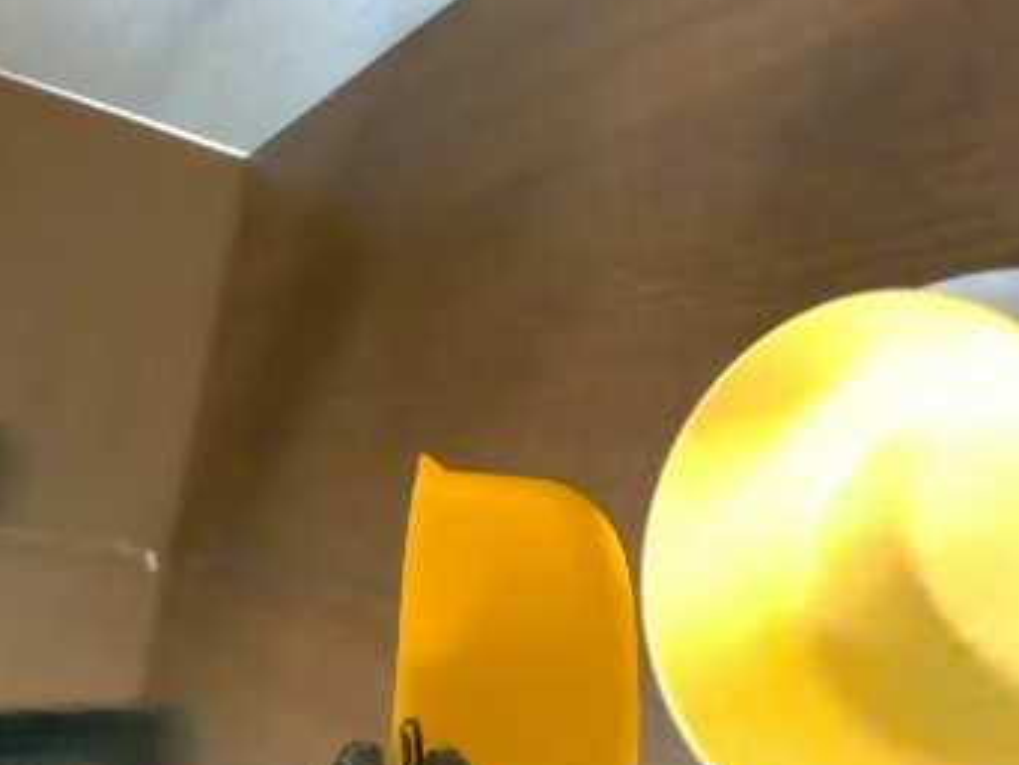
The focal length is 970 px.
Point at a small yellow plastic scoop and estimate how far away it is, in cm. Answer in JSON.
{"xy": [519, 695], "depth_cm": 11.1}
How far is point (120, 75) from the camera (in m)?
0.85
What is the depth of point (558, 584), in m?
0.12
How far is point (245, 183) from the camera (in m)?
0.97
